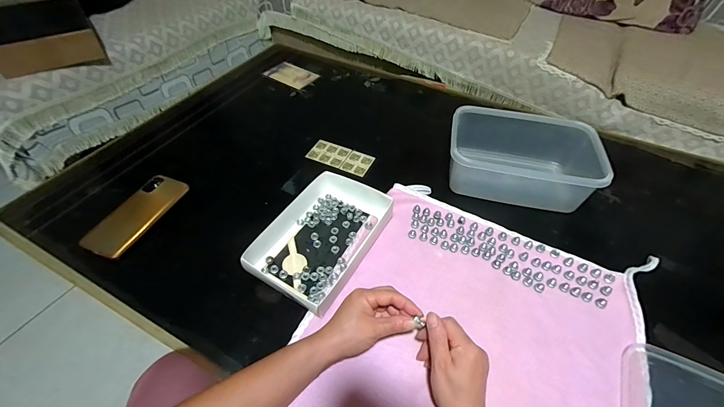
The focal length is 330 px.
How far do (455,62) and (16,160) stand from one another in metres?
1.303

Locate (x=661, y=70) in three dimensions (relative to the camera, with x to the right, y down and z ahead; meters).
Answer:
(0.932, -0.413, 1.023)

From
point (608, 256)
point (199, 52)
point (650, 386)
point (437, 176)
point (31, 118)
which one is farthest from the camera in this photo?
point (199, 52)

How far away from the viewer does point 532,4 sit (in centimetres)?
131.6

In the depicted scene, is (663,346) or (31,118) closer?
(663,346)

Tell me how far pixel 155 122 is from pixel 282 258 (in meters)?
0.421

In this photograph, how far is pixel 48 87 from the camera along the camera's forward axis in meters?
0.784

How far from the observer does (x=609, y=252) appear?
500 mm

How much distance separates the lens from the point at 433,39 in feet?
3.853

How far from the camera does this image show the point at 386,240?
1.670ft

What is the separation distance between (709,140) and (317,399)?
52.34 inches

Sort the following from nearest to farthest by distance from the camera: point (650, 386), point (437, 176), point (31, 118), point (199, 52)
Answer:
1. point (650, 386)
2. point (437, 176)
3. point (31, 118)
4. point (199, 52)

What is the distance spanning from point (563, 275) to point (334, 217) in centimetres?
34.9

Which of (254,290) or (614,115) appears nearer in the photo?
(254,290)

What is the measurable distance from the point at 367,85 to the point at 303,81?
15.7 centimetres

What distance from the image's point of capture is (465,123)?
0.637m

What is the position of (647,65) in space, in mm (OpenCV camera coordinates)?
(912, -442, 1048)

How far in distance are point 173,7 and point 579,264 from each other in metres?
1.331

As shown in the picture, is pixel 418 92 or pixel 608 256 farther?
pixel 418 92

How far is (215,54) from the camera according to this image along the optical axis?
123.8 cm

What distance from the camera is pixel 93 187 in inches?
21.65

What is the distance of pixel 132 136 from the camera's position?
633 mm

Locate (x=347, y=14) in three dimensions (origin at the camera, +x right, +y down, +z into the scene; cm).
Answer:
(-5.5, -71.4, 124.5)
